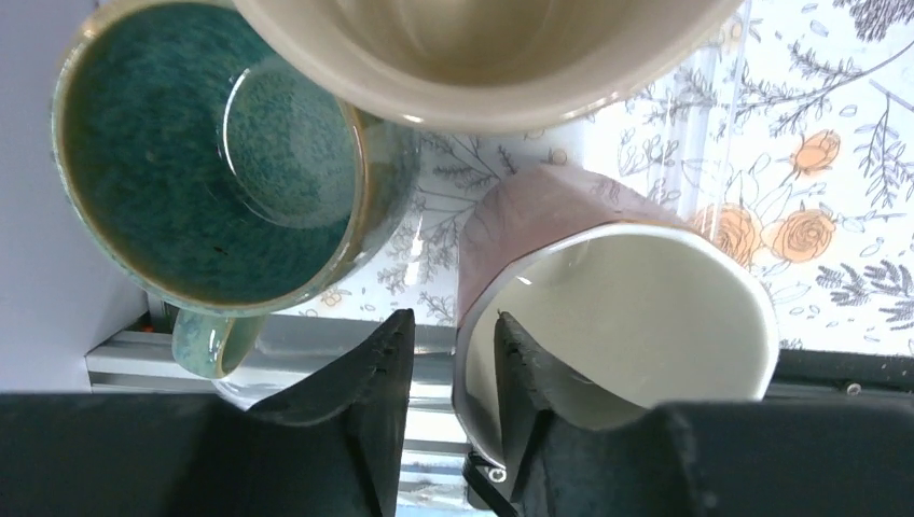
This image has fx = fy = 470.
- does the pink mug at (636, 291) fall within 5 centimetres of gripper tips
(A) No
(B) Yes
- A
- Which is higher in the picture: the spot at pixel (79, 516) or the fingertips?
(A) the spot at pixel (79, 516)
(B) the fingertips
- B
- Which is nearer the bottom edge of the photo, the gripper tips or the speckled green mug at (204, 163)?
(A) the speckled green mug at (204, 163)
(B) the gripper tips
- B
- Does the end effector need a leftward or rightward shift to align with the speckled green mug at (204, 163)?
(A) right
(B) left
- B
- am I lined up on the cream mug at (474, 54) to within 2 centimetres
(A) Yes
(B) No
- B
